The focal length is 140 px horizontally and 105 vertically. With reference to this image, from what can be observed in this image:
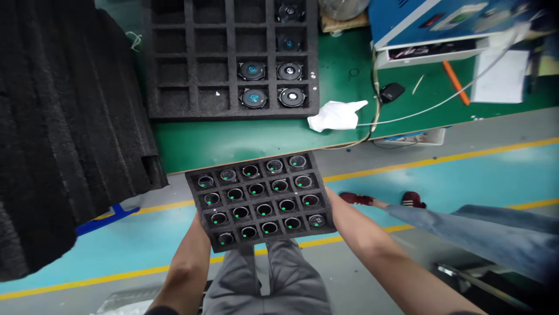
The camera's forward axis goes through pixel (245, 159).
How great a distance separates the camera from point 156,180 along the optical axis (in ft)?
0.90

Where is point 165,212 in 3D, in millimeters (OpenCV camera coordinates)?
(-608, 535, 1072)

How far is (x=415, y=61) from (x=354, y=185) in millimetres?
1159

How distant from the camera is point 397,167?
1.03 m

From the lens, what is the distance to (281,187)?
0.40 metres

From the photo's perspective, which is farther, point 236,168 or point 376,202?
point 376,202

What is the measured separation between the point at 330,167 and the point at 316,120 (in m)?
1.01

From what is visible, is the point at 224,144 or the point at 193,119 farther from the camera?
the point at 224,144

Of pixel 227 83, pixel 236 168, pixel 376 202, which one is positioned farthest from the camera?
pixel 376 202

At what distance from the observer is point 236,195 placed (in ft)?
1.33

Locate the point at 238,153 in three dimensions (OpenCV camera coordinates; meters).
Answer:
(-0.015, -0.019, 0.311)

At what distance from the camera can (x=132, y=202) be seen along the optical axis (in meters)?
1.01

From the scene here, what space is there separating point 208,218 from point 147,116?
1.200 feet

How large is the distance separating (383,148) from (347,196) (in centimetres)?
52.7

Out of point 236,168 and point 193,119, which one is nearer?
point 193,119

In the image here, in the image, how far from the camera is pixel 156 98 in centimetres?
25.8

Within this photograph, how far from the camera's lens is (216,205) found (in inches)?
15.94

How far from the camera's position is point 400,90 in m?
0.29

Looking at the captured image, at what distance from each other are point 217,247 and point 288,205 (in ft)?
0.86

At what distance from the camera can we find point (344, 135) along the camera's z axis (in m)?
0.30

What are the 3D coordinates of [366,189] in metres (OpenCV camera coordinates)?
(0.967, 0.316, 1.119)

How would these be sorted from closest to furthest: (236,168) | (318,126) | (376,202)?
1. (318,126)
2. (236,168)
3. (376,202)

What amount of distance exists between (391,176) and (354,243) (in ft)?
3.84
